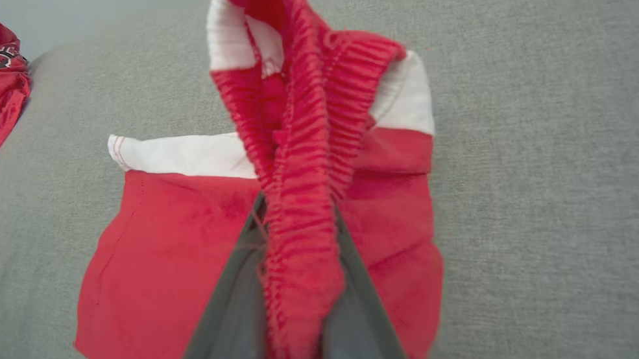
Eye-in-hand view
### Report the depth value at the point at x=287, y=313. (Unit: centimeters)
It's roughly 6.6 centimeters from the lens.

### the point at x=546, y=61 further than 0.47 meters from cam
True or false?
false

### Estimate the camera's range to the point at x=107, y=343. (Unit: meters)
I'd say 0.189 meters.

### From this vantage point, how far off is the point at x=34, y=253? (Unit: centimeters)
Depth: 25.8 centimeters.

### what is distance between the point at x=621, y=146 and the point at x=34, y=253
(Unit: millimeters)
The distance is about 419 millimeters.

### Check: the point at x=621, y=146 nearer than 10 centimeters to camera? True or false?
false

